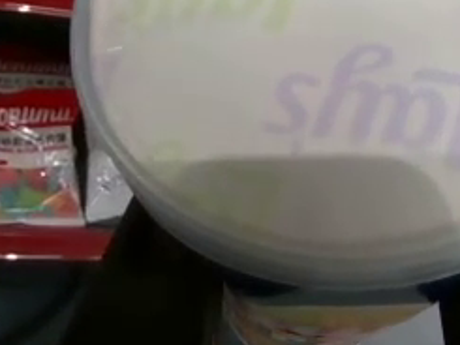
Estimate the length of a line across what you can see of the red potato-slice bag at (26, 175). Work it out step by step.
Actual size ≈ 16.5 cm
Endpoints: (26, 90), (26, 224)
Size in the image = 224 - 90 = 134 px
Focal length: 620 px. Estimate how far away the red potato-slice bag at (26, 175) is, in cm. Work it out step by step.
Depth = focal length × actual size / size in the image = 620 × 16.5 / 134 = 76.3 cm
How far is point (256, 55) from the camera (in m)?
0.073
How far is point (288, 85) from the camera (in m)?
0.072
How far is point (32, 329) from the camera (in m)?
1.011
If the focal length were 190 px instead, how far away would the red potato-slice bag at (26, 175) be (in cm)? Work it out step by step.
Depth = focal length × actual size / size in the image = 190 × 16.5 / 134 = 23.4 cm
